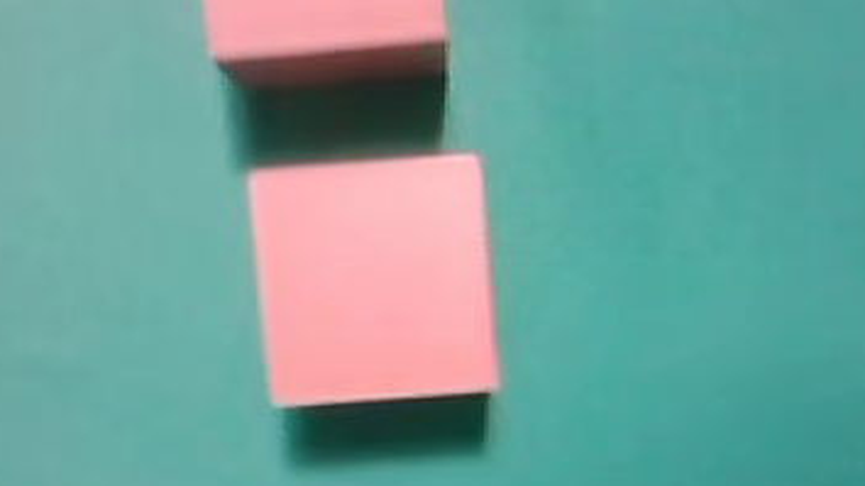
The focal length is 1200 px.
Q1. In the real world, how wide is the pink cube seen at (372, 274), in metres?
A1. I'd say 0.03 m.

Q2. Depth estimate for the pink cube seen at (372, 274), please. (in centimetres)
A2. Close to 15 cm.

